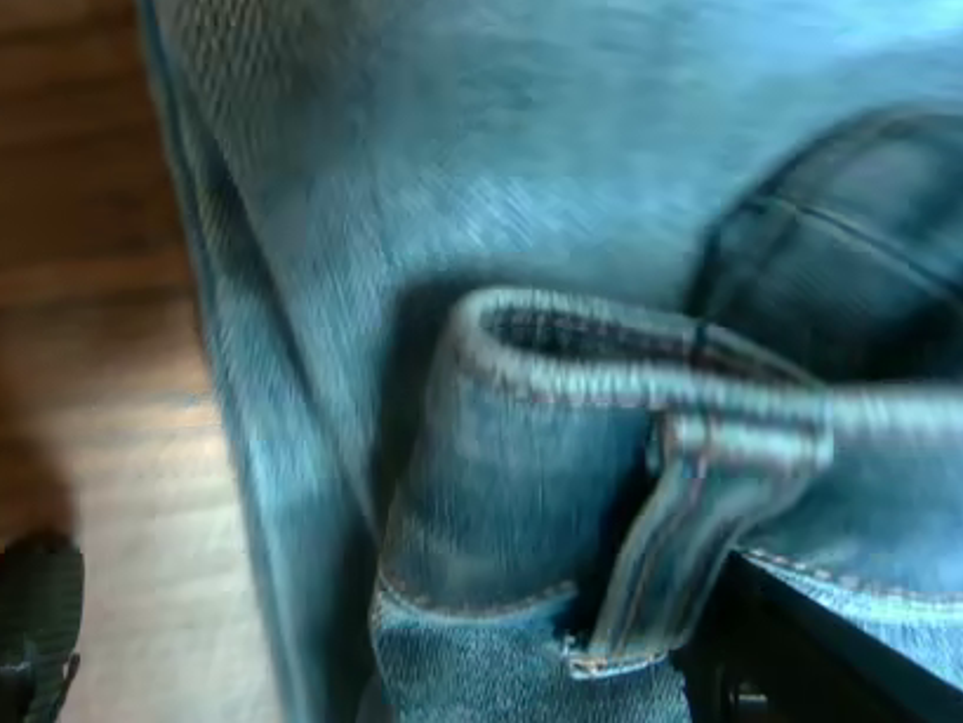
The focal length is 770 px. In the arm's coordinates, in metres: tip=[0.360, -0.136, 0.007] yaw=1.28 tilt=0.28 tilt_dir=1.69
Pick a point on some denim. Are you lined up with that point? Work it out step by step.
Denim: at (493, 67)
Where the gripper would land: (377, 572)
Offset right in the image ≈ 0.015 m
Offset up in the image ≈ 0.060 m
Image right, in the arm's axes = (cos(yaw), sin(yaw)) = (cos(1.28), sin(1.28)) = (0.287, 0.958)
Image up, in the arm's axes = (-sin(yaw), cos(yaw)) = (-0.958, 0.287)
Move = offset right × image right + offset up × image up = 0.015 × (0.287, 0.958) + 0.060 × (-0.958, 0.287) = (-0.053, 0.032) m
New position = tip + move = (0.360, -0.136) + (-0.053, 0.032) = (0.307, -0.104) m
Distance to move = √((-0.053)² + 0.032²) = 0.062 m
Lined up (within 0.02 m)? 0.062 ≥ 0.02, so no
